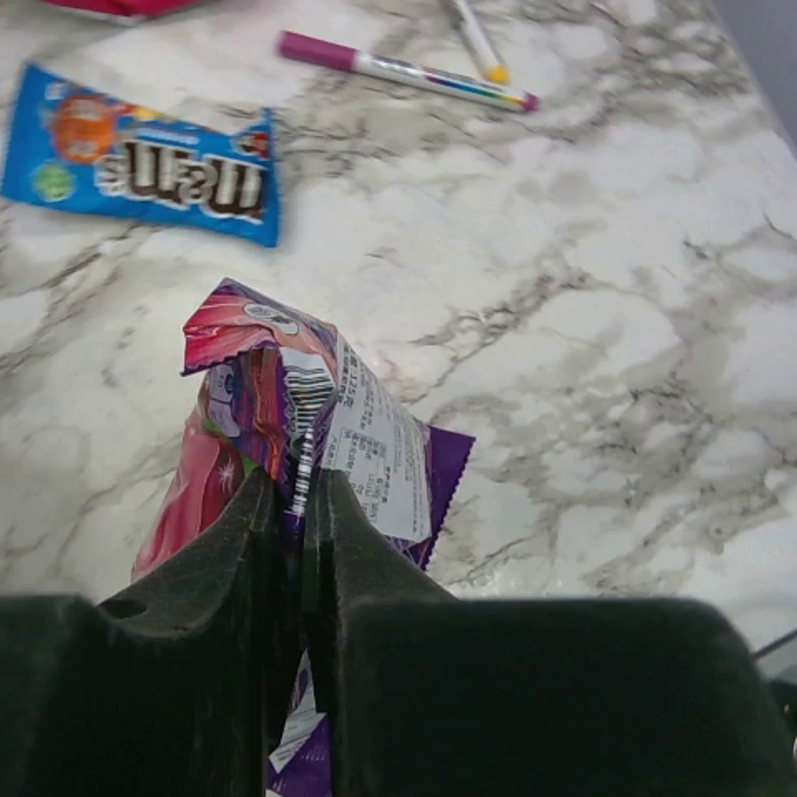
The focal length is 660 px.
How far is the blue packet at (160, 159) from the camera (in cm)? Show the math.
Actual size ≈ 12.2 cm
Opposite edges: (10, 129), (275, 182)
Size in the image = √((275 − 10)² + (182 − 129)²) = 270 px
Depth = focal length × actual size ÷ size in the image = 660 × 12.2 ÷ 270 = 29.8 cm
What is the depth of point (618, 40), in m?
0.369
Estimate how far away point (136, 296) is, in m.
0.315
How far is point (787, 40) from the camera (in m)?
0.377
